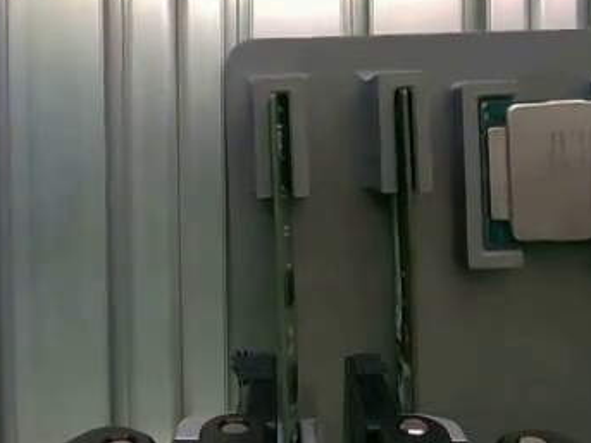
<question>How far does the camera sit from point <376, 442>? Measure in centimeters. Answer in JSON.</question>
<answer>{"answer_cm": 11.5}</answer>
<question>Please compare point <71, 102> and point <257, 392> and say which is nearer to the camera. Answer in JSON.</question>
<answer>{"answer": "point <257, 392>"}</answer>
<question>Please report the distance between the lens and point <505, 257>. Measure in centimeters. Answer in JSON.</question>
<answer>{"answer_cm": 21.4}</answer>
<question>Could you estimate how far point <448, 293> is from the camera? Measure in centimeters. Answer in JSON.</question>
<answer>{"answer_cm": 22.4}</answer>
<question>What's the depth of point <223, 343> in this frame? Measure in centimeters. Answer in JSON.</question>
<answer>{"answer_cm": 23.0}</answer>
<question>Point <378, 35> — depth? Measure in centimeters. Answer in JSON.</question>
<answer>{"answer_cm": 22.1}</answer>
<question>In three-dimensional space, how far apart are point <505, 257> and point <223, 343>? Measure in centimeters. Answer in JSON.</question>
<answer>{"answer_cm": 9.5}</answer>
